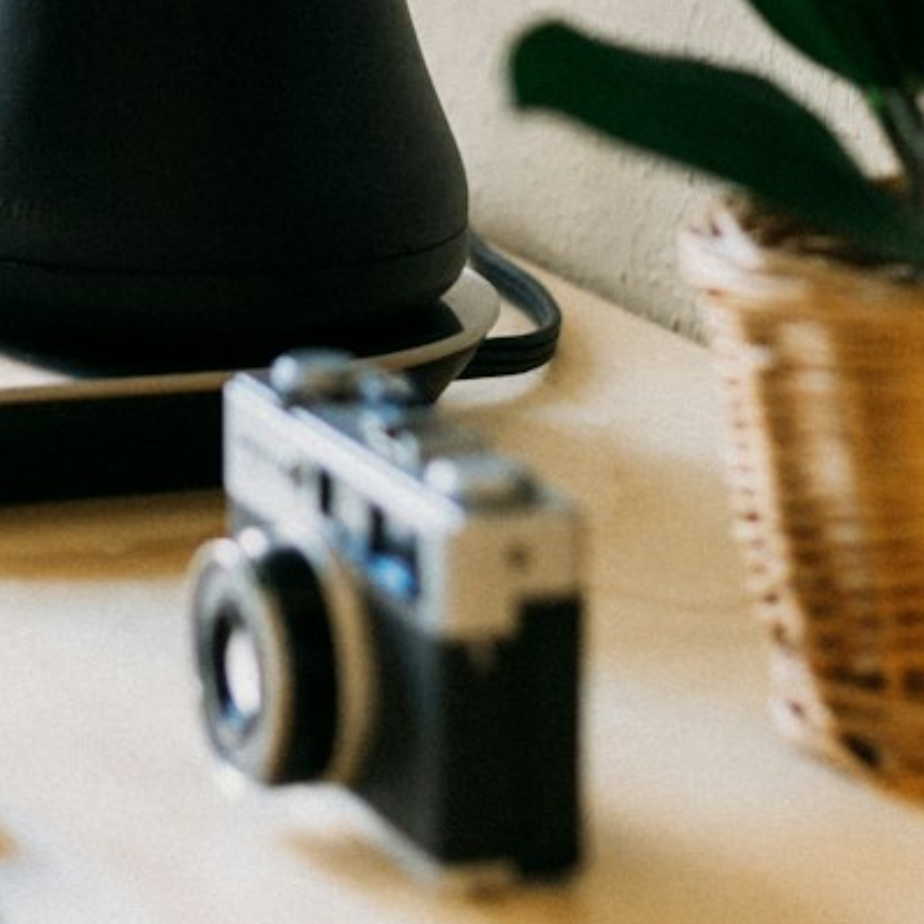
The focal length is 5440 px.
**Question:** Estimate how far from the lens the vintage film camera is. A rough figure will do. Don't use digits.
**Answer:** One hundred nine centimetres

**Question:** At what distance from the camera does the surface at (408, 487) appear? A rough figure will do. Don't use digits.
**Answer:** One hundred nine centimetres

**Question:** What is the distance between the vintage film camera at (394, 620) and the surface at (408, 487), measured point to point? A rough figure will do. Don't use digits.
**Answer:** Three centimetres

